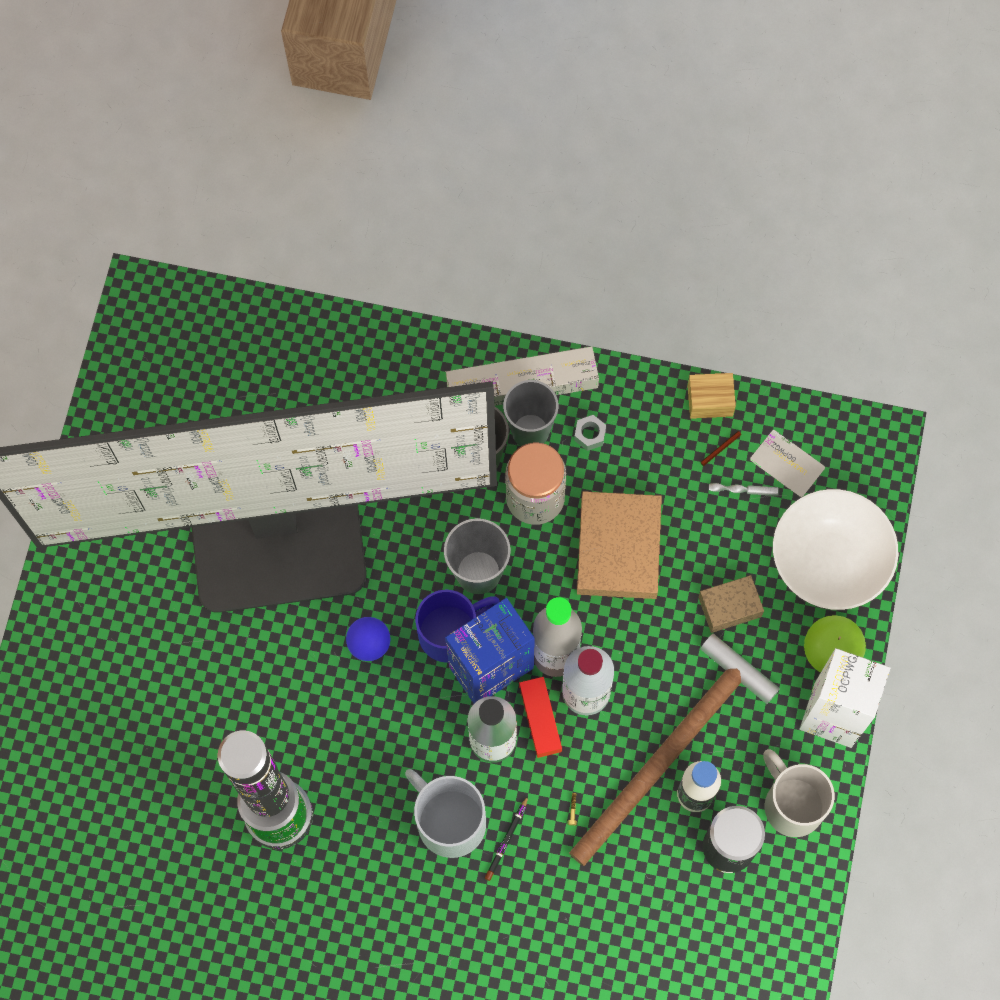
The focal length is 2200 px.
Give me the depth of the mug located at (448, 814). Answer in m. 2.77 m.
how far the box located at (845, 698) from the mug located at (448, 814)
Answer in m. 0.53 m.
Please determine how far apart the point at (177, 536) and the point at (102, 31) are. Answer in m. 1.51 m.
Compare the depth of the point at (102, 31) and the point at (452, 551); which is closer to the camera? The point at (452, 551).
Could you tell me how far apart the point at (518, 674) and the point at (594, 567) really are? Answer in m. 0.17 m.
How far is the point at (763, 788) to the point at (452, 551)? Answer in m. 0.50 m.
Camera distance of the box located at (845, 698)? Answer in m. 2.62 m.
